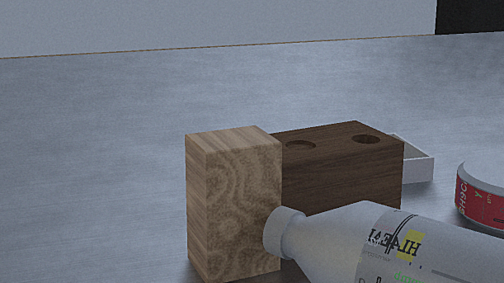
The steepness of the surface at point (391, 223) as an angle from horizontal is 14 degrees.
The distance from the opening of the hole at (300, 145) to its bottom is 0.3 centimetres.
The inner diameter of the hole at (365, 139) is 2.2 centimetres.
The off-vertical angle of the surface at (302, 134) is 90 degrees.
